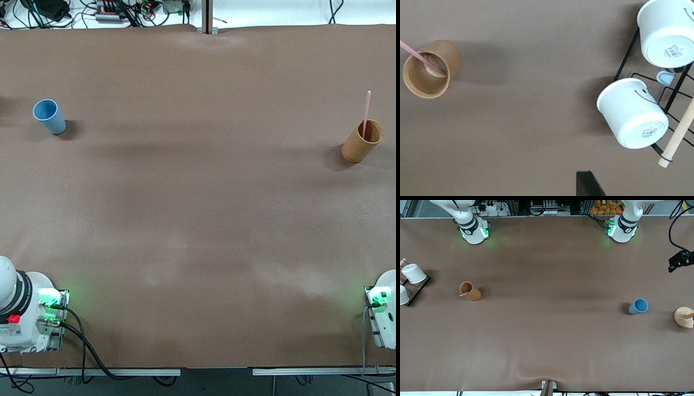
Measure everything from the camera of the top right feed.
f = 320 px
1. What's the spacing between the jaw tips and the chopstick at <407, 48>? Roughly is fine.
0.35 metres in a straight line.
